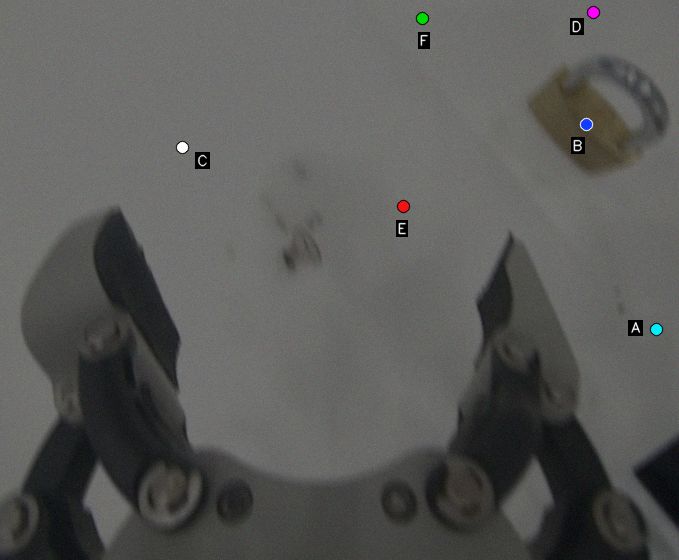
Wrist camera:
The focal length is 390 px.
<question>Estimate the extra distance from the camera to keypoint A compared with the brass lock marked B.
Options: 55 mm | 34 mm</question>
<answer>34 mm</answer>
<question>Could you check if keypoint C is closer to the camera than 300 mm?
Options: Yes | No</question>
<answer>Yes</answer>
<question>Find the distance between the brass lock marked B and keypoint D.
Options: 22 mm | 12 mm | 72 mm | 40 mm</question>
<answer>72 mm</answer>
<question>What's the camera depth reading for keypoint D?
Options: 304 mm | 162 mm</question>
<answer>162 mm</answer>
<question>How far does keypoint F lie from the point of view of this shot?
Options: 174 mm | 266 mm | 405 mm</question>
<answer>174 mm</answer>
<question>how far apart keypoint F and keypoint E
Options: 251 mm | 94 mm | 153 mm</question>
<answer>94 mm</answer>
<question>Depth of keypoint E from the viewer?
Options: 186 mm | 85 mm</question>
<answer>186 mm</answer>
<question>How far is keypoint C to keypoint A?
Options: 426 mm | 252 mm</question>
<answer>252 mm</answer>
